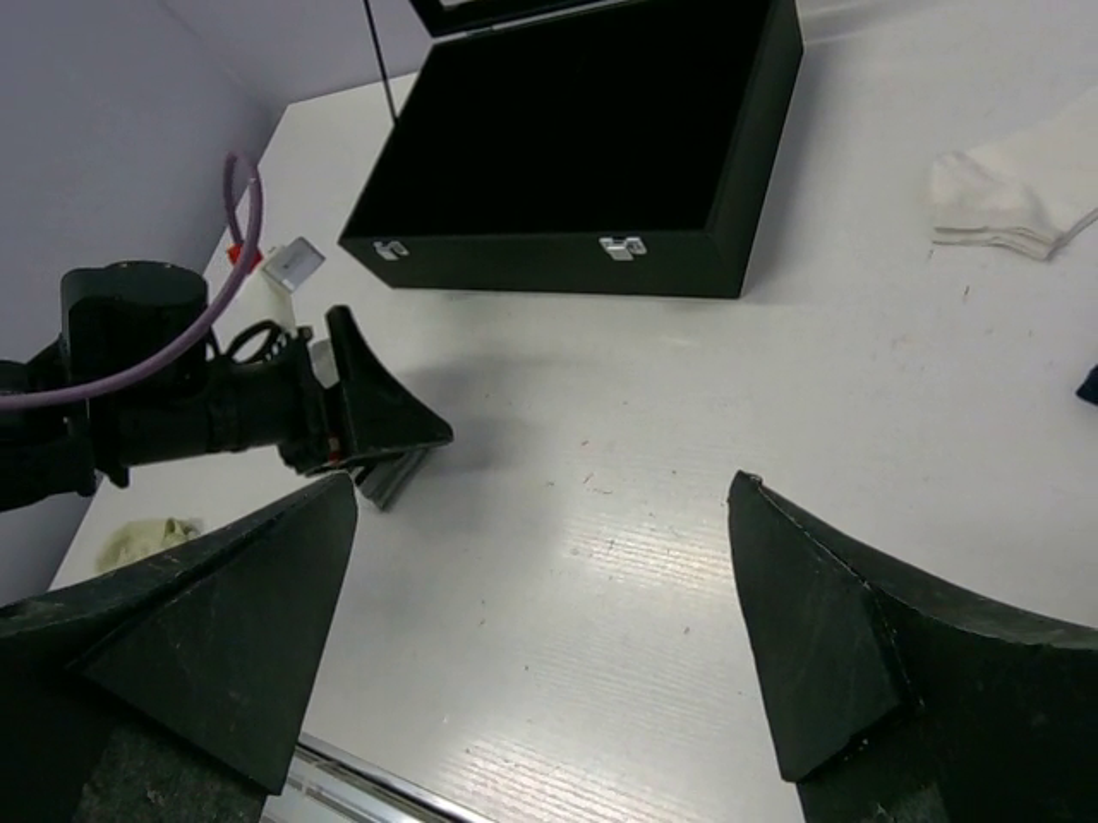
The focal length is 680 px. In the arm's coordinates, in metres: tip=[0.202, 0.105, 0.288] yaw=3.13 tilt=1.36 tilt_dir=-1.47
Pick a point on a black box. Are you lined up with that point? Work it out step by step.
Black box: at (580, 150)
Going straight down, the gripper lands at: (793, 641)
Error right in the picture ≈ -0.098 m
Error up in the picture ≈ 0.366 m
Picture right, in the arm's axes = (cos(yaw), sin(yaw)) = (cos(3.13), sin(3.13)) = (-1.000, 0.012)
Picture up, in the arm's axes = (-sin(yaw), cos(yaw)) = (-0.012, -1.000)
Move = error right · picture right + error up · picture up = -0.098 · (-1.000, 0.012) + 0.366 · (-0.012, -1.000) = (0.094, -0.367) m
Target = tip + move = (0.202, 0.105) + (0.094, -0.367) = (0.296, -0.262) m
Length of the move = √(0.094² + (-0.367)²) = 0.379 m
Lined up (within 0.02 m)? 0.379 ≥ 0.02, so no
